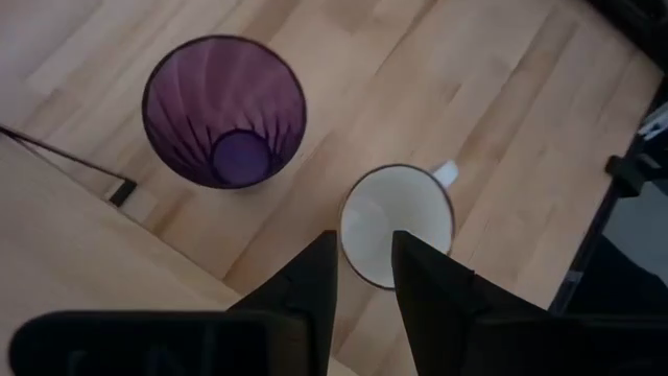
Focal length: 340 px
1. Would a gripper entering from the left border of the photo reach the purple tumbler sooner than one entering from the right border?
yes
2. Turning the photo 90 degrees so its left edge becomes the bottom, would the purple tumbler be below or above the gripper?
below
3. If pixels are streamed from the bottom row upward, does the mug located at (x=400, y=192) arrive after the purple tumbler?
no
